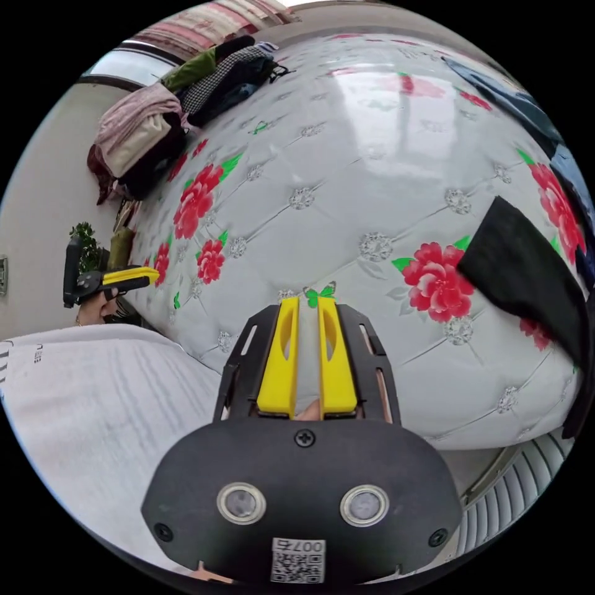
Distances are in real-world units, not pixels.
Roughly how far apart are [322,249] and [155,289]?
0.569 meters

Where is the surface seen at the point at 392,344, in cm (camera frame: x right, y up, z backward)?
(11.0, -4.8, -18.2)

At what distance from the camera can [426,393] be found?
157 millimetres

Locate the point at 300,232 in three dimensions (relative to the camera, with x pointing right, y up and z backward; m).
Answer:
(0.003, 0.100, -0.237)

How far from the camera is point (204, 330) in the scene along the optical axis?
1.049 feet

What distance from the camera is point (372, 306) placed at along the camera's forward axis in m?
0.195

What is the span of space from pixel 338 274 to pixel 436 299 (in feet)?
0.407

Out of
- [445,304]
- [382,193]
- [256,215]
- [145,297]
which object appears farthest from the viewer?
[145,297]

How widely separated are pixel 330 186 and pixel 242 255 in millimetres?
180

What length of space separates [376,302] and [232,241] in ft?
0.864

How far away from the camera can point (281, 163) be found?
0.842ft

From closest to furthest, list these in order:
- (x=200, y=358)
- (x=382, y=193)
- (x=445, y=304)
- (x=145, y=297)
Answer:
(x=445, y=304)
(x=382, y=193)
(x=200, y=358)
(x=145, y=297)

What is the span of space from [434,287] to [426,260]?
0.033 metres

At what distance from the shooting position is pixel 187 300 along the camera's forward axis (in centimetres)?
35.6

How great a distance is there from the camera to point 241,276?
0.922 feet

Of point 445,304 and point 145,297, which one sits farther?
point 145,297

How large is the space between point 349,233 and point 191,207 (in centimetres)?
43.5

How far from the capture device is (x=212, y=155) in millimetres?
378

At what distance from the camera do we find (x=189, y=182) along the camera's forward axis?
1.382 ft

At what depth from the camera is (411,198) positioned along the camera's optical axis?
0.566ft

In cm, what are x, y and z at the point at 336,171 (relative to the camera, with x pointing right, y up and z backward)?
(5.8, 19.5, -21.4)

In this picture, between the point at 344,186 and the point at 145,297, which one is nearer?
the point at 344,186

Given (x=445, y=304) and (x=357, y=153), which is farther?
(x=357, y=153)
